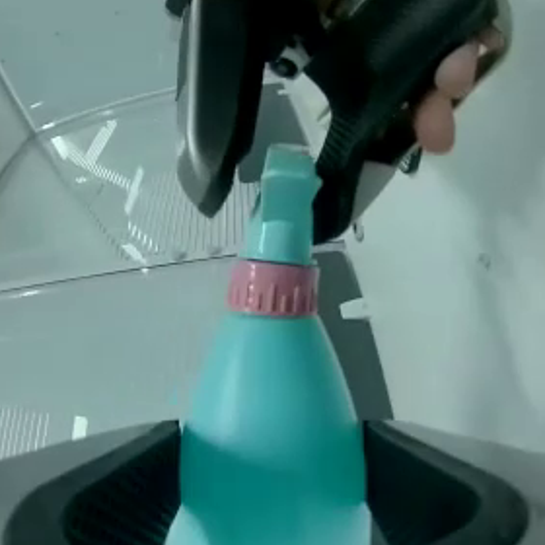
how big is the pink collar seen at (273, 287) lengthwise
Use cm.
The real-world length of the pink collar seen at (273, 287) comes to approximately 2.5 cm.
For my lab report, what is the width of the pink collar seen at (273, 287) in cm?
The pink collar seen at (273, 287) has a width of 1.5 cm.
How far is the pink collar seen at (273, 287) from where the picture was taken in cm?
The pink collar seen at (273, 287) lies at roughly 7.8 cm from the camera.
